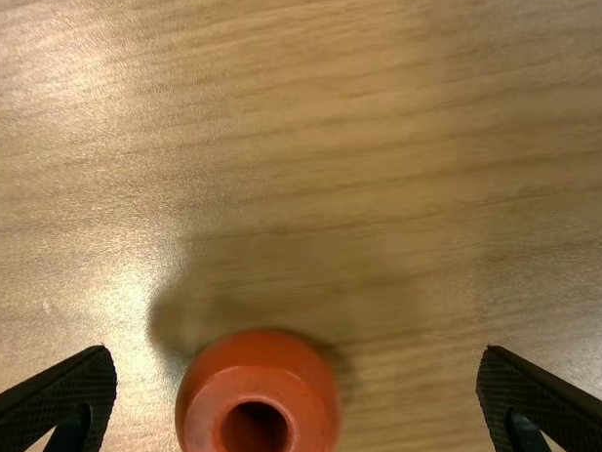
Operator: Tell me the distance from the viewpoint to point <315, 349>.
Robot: 111 mm.
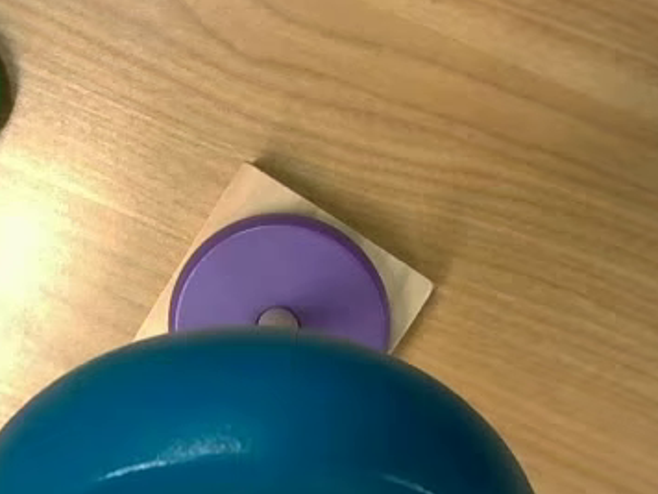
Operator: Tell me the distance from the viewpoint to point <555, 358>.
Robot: 291 mm.
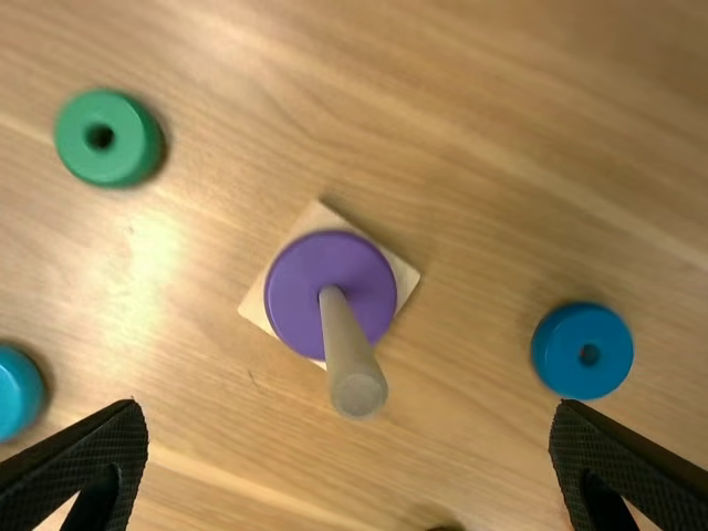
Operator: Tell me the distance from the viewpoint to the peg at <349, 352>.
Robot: 142 mm.
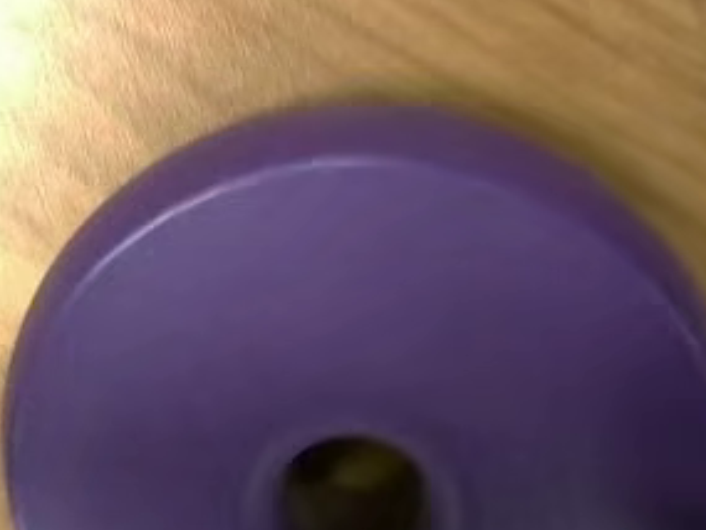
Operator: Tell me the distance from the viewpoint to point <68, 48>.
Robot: 103 mm.
